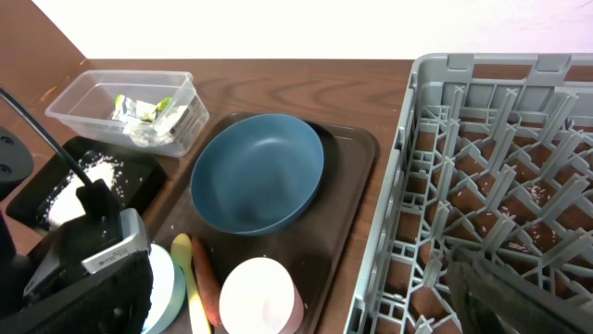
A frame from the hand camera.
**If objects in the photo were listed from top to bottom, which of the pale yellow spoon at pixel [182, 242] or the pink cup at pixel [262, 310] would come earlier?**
the pale yellow spoon

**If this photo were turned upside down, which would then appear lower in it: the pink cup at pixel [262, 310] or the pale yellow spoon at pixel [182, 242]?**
the pale yellow spoon

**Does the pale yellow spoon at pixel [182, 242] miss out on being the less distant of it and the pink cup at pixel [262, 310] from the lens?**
yes

